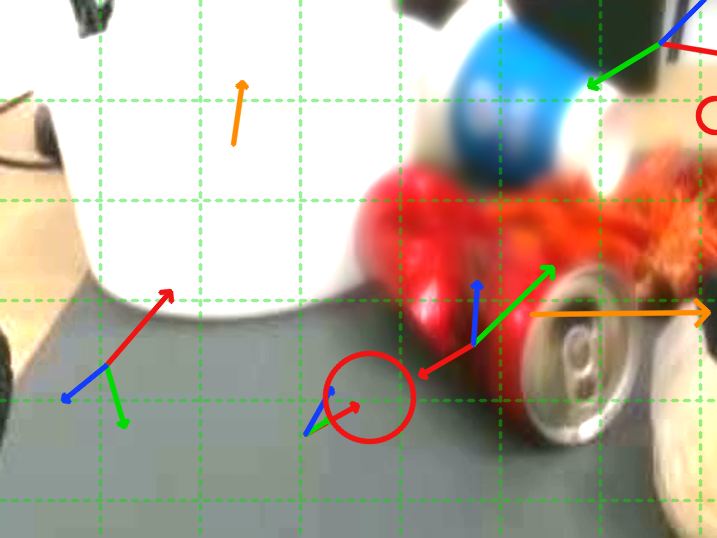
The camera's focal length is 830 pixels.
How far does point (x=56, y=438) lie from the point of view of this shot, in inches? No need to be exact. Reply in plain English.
The camera is 13 inches from point (x=56, y=438).

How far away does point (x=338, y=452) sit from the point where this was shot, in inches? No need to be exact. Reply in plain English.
I'd estimate 13 inches.

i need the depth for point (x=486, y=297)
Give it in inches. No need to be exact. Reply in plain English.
The depth is 13 inches.

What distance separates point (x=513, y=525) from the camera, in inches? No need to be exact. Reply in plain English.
That's 11 inches.

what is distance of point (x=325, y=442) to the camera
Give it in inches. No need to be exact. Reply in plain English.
Point (x=325, y=442) sits about 13 inches away.

